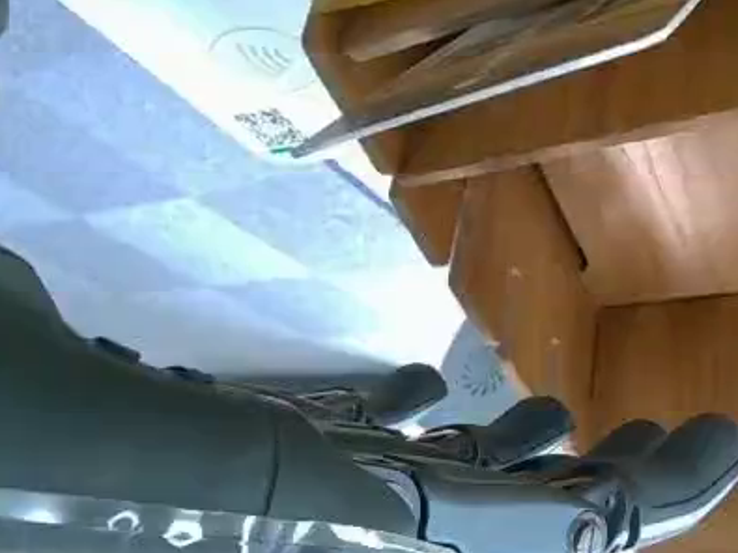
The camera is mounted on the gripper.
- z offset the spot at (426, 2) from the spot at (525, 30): 2.8 centimetres.
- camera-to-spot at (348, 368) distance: 344.5 centimetres.
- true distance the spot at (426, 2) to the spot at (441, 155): 3.3 centimetres.
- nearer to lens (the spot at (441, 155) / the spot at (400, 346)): The spot at (441, 155).
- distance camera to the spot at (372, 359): 322.3 centimetres.
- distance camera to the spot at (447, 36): 14.7 centimetres.
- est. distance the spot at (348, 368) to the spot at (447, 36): 332.6 centimetres.
